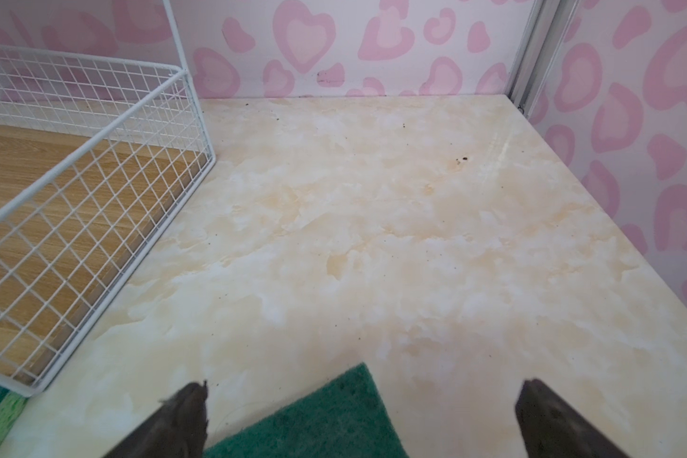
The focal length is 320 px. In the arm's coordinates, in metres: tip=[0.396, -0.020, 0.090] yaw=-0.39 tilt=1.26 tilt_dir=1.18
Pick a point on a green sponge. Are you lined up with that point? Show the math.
Green sponge: pixel (314, 444)
Spot straight below the gripper: (355, 451)
Offset right in the image ≈ -0.018 m
Offset up in the image ≈ 0.002 m
Image right, in the arm's axes = (cos(yaw), sin(yaw)) = (cos(-0.39), sin(-0.39)) = (0.925, -0.380)
Image up, in the arm's axes = (-sin(yaw), cos(yaw)) = (0.380, 0.925)
Move = offset right × image right + offset up × image up = -0.018 × (0.925, -0.380) + 0.002 × (0.380, 0.925) = (-0.016, 0.009) m
New position = tip + move = (0.396, -0.020) + (-0.016, 0.009) = (0.380, -0.011) m
Distance to move = √((-0.016)² + 0.009²) = 0.018 m
Lined up (within 0.02 m)? 0.018 < 0.02, so yes
